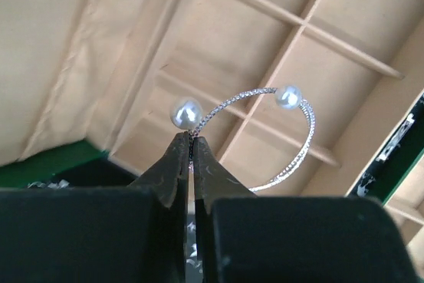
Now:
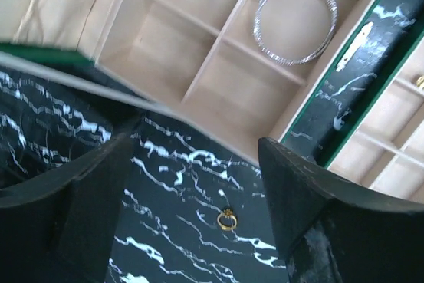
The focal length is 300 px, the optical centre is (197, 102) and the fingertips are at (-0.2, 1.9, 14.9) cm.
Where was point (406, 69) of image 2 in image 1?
out of view
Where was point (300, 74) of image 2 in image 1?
[332, 156]
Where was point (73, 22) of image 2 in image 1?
[82, 117]
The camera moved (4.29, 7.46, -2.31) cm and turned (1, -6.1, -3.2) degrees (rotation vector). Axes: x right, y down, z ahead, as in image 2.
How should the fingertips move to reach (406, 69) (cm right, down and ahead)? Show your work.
Same point in image 1: out of view, so can't triangulate
Depth by eye ~ 24.6 cm
Right of the camera ~ 17.4 cm
Down from the camera ~ -2.7 cm
Offset = (right, down, depth) - fingertips = (17.4, -2.7, 24.6) - (-0.2, 1.9, 14.9) = (17.6, -4.6, 9.7) cm
Between the fingers? no
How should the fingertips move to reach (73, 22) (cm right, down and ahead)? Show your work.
Same point in image 1: (82, 117)
Lens distortion: small
Without the rotation = (82, 117) rotated by (-1, 6.1, 3.2) degrees = (116, 116)
Disparity in y = 116 - 22 = 94 px
Pixels from centre = 116 - 102 = 14 px
Depth = (focal length * move down - pixels from centre * move ahead) / disparity = (300 * 7.46 - 14 * (-2.31)) / 94 = (2238 - (-32.34)) / 94 = 2270.34 / 94 = 24.2 cm
Right of the camera ~ -10.1 cm
Down from the camera ~ -6.5 cm
Offset = (right, down, depth) - fingertips = (-10.1, -6.5, 24.2) - (-0.2, 1.9, 14.9) = (-9.9, -8.4, 9.3) cm
Between the fingers? no
